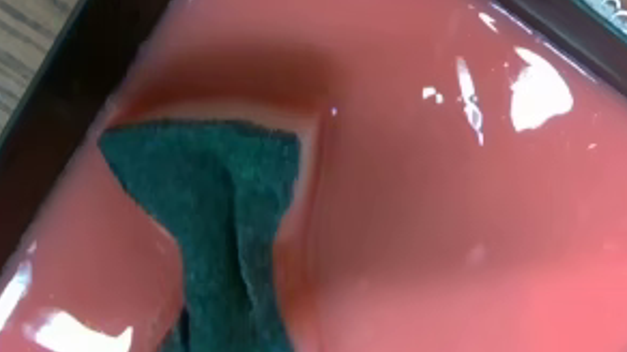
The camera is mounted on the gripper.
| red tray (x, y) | <570, 284> |
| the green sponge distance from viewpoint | 17.5 cm |
